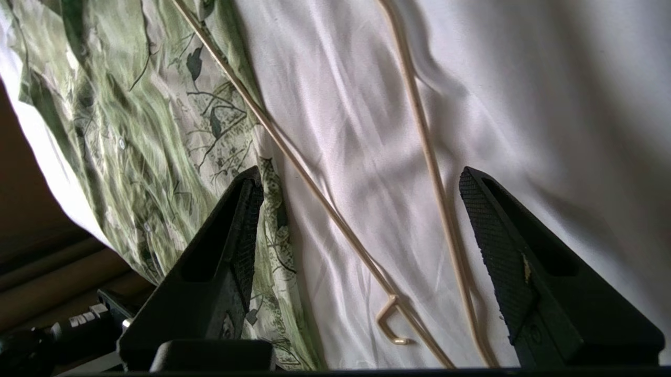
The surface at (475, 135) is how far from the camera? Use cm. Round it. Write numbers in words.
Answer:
Thirteen centimetres.
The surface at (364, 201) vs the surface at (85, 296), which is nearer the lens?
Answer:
The surface at (364, 201).
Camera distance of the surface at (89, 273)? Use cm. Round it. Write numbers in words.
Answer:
One hundred thirty-three centimetres.
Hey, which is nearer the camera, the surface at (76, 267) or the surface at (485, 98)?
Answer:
The surface at (485, 98).
